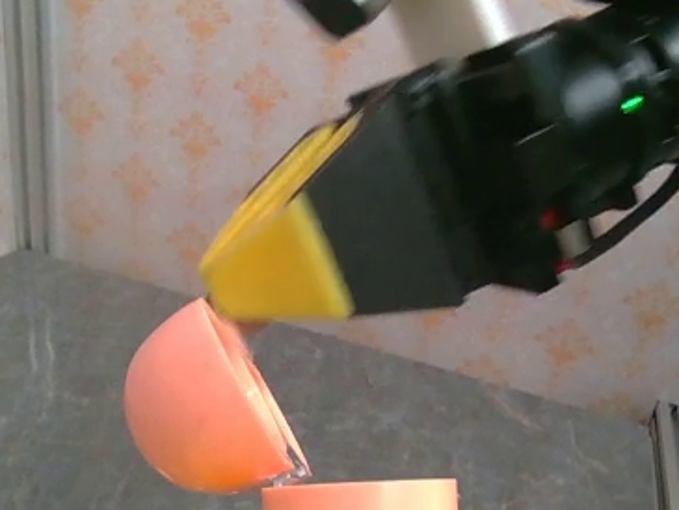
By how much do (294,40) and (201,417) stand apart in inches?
27.20

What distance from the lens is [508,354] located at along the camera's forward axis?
2.456ft

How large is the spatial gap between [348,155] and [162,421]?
12.2cm

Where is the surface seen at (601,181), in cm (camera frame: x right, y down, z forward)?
(7.1, -2.0, 19.9)

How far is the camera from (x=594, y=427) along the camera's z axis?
0.651 m

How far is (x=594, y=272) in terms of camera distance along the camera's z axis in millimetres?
697

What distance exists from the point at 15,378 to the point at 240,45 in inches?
14.97

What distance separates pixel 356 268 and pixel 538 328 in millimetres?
579

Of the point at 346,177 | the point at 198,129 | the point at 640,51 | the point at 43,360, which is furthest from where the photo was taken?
the point at 198,129

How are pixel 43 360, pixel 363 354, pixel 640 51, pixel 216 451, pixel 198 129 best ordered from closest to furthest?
pixel 216 451 < pixel 640 51 < pixel 43 360 < pixel 363 354 < pixel 198 129

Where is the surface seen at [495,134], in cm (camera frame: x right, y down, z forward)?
(4.3, -3.2, 20.1)

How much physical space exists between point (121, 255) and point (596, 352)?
545mm

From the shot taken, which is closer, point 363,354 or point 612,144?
point 612,144

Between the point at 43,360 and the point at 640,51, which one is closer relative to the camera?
the point at 640,51

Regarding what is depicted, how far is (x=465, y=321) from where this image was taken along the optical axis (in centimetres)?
75.4

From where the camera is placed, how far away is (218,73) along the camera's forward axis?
762mm

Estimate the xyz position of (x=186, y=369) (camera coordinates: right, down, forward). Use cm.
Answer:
(-1.5, 1.2, 7.4)

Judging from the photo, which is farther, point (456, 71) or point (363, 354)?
point (363, 354)

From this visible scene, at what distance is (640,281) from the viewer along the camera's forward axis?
685 mm

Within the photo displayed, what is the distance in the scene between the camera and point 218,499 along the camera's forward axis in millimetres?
501

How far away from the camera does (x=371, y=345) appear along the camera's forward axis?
2.608 feet

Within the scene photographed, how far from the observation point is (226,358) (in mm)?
73

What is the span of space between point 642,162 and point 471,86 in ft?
0.192
